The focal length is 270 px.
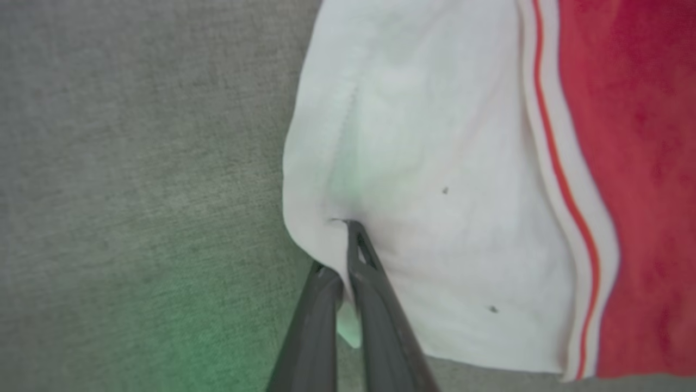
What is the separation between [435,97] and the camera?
100 millimetres

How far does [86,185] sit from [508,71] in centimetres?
15.5

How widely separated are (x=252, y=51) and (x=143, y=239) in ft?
0.219

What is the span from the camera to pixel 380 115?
95 millimetres

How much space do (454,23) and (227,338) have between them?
0.134 m

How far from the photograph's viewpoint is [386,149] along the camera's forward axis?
96 mm

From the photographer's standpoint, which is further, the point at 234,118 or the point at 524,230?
the point at 524,230

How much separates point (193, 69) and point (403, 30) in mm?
72

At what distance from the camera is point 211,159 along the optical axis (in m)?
0.081

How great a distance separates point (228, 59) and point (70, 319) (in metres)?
0.095

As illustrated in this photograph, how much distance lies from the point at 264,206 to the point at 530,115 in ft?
0.366

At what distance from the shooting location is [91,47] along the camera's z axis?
0.078 meters

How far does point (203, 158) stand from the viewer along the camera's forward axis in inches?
3.18

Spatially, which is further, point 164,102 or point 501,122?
point 501,122

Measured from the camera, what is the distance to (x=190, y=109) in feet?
0.264

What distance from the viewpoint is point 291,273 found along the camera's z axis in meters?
0.085

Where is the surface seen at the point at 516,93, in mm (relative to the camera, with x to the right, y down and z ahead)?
(69, -39, 109)

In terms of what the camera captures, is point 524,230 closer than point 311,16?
No

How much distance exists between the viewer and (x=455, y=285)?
0.102m

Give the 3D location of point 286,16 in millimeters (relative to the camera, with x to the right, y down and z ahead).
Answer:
(-20, -55, 84)

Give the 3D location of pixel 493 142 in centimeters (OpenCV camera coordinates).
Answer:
(6.0, -1.9, 10.9)
